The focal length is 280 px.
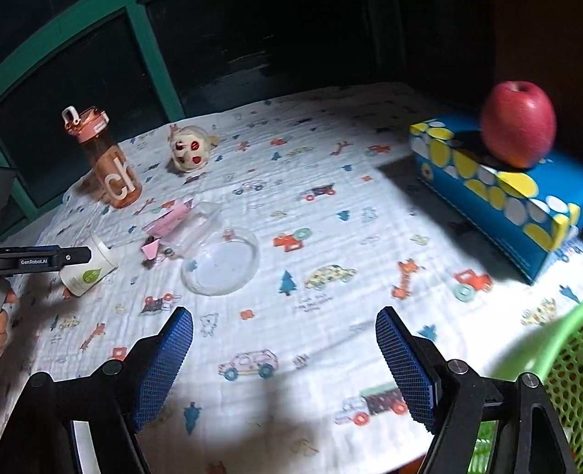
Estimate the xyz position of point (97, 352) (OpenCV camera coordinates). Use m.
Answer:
(-0.231, 0.139, 0.262)

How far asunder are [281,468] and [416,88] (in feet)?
2.665

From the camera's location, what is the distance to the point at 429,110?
0.524 metres

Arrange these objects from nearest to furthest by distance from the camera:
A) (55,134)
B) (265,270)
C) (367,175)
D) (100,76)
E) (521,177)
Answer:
(521,177) < (265,270) < (367,175) < (100,76) < (55,134)

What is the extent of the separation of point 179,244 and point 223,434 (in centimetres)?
26.1

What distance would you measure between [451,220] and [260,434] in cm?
29.2

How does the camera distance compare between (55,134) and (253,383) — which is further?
(55,134)

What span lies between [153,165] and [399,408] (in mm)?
680

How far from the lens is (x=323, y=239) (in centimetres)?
32.2

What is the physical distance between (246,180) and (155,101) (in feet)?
1.311

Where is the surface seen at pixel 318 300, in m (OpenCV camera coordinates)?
(0.026, 0.060, 0.265)

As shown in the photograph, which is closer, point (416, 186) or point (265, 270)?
point (265, 270)

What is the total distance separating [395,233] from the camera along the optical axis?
0.990 ft

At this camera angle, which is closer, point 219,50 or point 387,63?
point 219,50

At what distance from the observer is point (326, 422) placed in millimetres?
177

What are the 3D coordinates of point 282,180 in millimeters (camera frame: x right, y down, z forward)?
(-13, -87, 432)

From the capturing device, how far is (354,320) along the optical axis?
0.239 meters

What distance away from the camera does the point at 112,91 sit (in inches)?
21.67

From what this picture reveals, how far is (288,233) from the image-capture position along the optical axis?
342 millimetres

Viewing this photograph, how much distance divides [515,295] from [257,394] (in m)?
0.249

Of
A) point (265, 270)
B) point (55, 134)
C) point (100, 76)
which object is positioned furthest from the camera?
point (55, 134)

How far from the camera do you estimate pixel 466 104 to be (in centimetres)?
50.2

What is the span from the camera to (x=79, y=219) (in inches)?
20.61
